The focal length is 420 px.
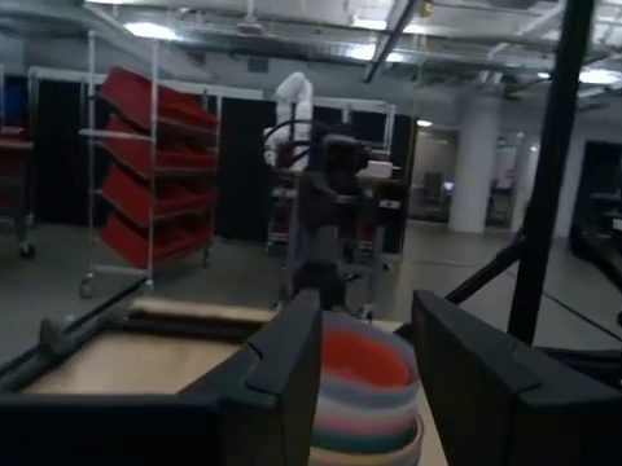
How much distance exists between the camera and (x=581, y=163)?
5244mm

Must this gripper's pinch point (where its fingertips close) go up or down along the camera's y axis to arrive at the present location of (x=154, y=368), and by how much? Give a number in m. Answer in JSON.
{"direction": "down", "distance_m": 0.183}

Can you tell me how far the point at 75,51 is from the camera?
4987 mm

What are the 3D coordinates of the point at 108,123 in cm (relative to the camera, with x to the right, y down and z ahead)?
(-148.3, -80.4, 315.7)

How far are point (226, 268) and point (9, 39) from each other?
3.906 meters

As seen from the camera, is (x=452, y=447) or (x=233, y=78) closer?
(x=452, y=447)

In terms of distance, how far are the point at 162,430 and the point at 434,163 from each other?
5.748 meters

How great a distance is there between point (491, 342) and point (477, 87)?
5970 mm

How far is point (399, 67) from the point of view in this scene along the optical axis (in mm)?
5279

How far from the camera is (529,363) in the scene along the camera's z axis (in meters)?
0.066

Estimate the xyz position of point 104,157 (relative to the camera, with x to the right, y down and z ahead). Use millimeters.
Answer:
(-1571, -578, 3282)

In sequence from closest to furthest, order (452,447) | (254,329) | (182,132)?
(452,447)
(254,329)
(182,132)

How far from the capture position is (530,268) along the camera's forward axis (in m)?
0.693

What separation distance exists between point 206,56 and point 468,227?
13.159ft

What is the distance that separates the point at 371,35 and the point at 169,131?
2798 mm

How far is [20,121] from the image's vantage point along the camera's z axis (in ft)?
14.280

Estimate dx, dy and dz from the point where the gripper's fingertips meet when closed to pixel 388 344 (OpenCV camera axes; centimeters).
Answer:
(6.6, 9.9, 33.1)

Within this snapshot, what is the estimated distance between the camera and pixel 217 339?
29.69 inches

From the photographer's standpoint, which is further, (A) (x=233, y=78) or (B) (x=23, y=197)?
(A) (x=233, y=78)

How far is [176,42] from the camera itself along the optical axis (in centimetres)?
491.8

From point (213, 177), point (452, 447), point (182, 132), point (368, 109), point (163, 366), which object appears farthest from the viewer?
point (368, 109)

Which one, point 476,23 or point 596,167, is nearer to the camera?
point 476,23

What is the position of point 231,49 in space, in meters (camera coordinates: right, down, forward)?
(-0.956, -2.220, 5.142)

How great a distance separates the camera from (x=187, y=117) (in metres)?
3.467

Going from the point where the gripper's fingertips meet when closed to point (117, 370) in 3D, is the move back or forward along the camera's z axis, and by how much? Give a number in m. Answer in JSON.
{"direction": "forward", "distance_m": 0.514}

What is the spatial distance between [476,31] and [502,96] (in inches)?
50.75

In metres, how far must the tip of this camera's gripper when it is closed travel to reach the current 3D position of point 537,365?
0.048
